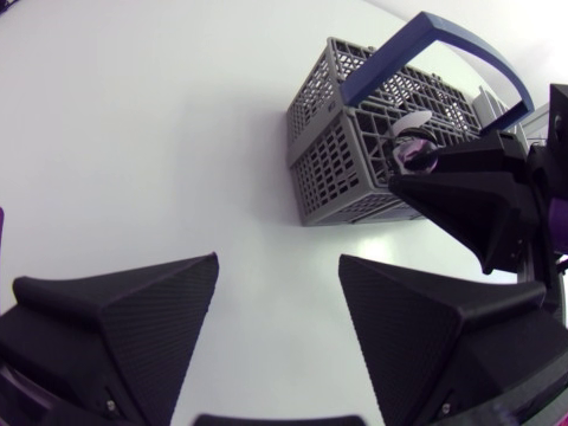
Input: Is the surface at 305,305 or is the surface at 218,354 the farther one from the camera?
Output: The surface at 305,305
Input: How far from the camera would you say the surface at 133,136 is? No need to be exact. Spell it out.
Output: Two hundred thirty-three millimetres
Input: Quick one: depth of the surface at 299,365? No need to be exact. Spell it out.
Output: Two hundred thirty-four millimetres
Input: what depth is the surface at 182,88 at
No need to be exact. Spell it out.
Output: Two hundred sixty-seven millimetres
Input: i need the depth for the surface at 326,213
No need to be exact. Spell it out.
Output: Two hundred twenty-seven millimetres
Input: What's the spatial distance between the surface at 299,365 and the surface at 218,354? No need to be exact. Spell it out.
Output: Eighty millimetres
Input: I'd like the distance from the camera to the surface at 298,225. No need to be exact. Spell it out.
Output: Two hundred seventy-three millimetres
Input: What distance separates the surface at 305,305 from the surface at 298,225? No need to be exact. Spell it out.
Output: Eighty-two millimetres
